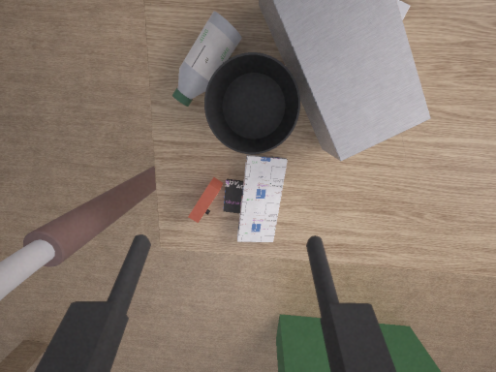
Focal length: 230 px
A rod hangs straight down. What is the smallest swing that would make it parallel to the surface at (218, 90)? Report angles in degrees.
Approx. 7°
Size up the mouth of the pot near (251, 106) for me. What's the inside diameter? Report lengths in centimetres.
Approx. 12.4 centimetres
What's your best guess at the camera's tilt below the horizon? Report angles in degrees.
Approx. 71°
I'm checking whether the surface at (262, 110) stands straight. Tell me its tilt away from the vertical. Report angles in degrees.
Approx. 90°
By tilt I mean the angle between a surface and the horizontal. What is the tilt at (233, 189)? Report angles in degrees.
Approx. 0°
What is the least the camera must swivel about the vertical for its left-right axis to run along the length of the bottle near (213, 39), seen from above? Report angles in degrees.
Approx. 52°
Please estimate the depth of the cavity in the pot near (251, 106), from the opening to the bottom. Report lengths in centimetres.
Approx. 8.8 centimetres
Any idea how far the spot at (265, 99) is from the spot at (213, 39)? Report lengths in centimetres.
Approx. 11.8 centimetres
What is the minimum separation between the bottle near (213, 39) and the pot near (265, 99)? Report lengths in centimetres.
Approx. 1.4 centimetres
